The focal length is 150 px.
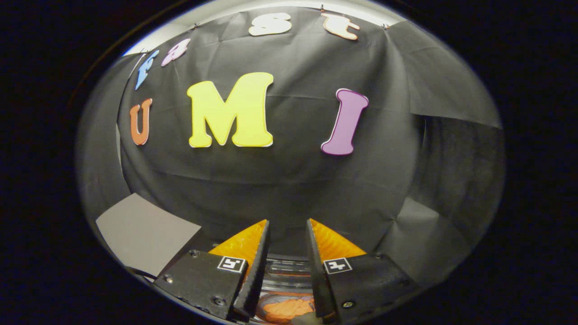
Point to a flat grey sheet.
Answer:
[140,233]

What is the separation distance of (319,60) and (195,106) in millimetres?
527

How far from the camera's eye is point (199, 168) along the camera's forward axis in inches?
21.41

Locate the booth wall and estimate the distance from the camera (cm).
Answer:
(279, 180), 55.9 cm

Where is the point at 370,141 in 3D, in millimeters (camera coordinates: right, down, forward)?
(294, -98, 496)

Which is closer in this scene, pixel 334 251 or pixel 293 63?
pixel 334 251

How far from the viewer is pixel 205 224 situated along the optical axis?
2.047ft

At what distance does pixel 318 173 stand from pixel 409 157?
15.66 inches

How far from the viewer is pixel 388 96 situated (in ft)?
1.360

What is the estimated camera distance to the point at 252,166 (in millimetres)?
541

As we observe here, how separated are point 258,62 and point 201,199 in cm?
73.9

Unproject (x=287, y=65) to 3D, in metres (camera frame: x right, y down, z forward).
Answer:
(-0.021, -0.406, 0.401)

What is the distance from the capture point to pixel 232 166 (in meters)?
0.541

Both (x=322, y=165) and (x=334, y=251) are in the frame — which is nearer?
(x=334, y=251)

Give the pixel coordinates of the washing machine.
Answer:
[286, 273]

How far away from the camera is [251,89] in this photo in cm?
43.3

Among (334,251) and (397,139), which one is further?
(397,139)

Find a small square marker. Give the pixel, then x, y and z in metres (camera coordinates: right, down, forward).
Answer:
(231, 264), at (-0.034, 0.064, 0.056)

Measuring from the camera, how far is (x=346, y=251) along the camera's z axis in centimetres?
8.0

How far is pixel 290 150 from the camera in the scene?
521 mm

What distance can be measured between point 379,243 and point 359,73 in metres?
0.882

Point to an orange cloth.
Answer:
(284, 309)

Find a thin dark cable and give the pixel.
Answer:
[140,273]
